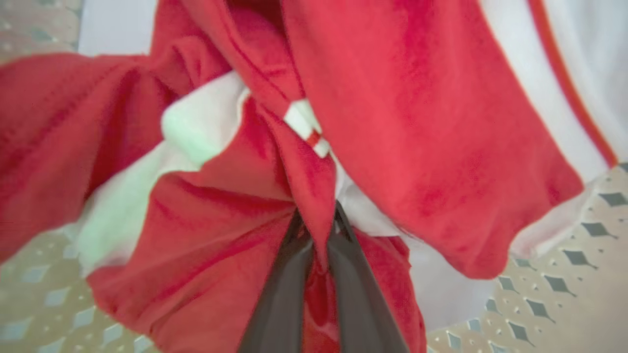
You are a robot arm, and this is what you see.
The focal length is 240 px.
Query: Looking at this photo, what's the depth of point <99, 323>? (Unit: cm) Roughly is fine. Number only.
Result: 10
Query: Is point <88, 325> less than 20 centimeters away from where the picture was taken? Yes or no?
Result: yes
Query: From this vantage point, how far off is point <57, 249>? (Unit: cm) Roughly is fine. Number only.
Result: 10
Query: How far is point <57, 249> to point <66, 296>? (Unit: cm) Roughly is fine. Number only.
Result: 2
